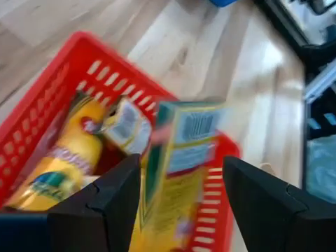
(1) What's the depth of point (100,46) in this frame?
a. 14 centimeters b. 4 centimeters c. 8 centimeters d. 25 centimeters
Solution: a
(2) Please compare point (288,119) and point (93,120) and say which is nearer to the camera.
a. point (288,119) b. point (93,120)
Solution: b
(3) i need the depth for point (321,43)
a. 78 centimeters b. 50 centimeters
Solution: b
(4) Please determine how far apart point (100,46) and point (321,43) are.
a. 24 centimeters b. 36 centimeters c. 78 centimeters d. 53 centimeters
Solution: d
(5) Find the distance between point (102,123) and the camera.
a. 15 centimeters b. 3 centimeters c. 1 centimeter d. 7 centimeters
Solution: a
